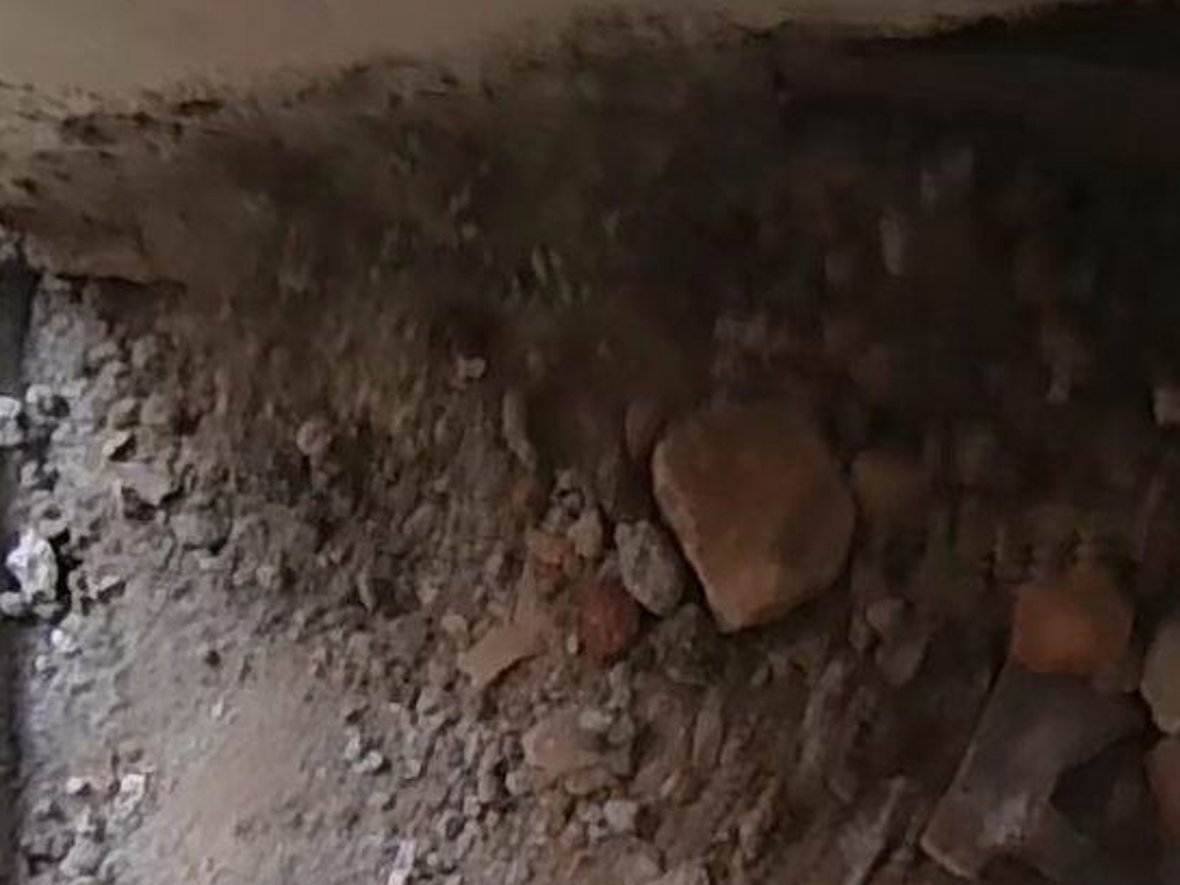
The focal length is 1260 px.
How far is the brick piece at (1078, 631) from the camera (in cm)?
48.1
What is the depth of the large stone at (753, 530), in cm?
49.4
